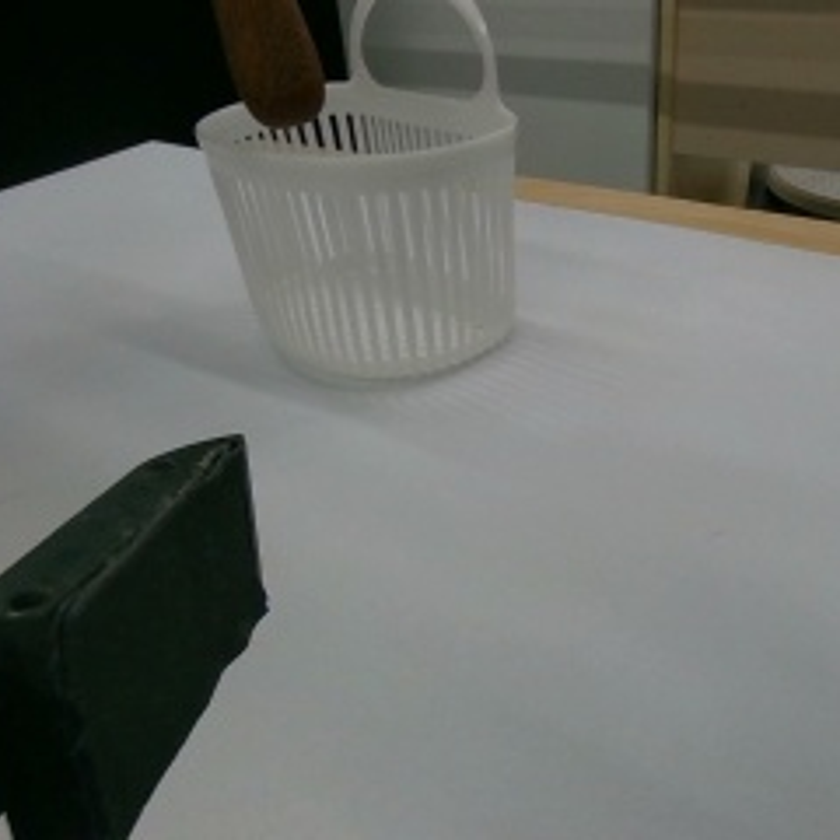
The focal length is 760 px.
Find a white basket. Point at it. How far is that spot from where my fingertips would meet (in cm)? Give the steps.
Where the fingertips would meet: at (583, 478), depth ~ 11.2 cm
White basket: at (369, 194), depth ~ 26.7 cm
Forward = object depth - fingertip depth = 26.7 - 11.2 = 15.5 cm
Right of the fingertips ~ -6.3 cm
Down from the fingertips ~ -8.8 cm
Distance = sqrt(forward**2 + right**2 + down**2) = sqrt(15.5**2 + (-6.3)**2 + (-8.8)**2) = 18.9 cm
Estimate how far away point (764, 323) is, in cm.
34.8
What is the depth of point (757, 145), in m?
1.408
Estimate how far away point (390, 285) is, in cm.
29.2
